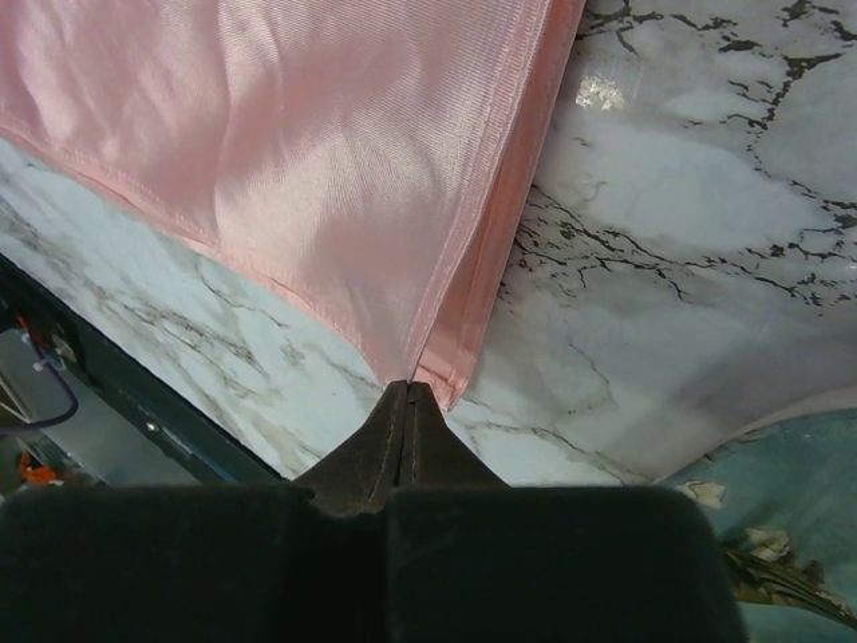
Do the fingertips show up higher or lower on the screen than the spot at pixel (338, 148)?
The fingertips are lower in the image.
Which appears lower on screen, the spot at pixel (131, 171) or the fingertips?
The fingertips are lower in the 2D image.
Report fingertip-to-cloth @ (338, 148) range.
Close to 7.4 cm.
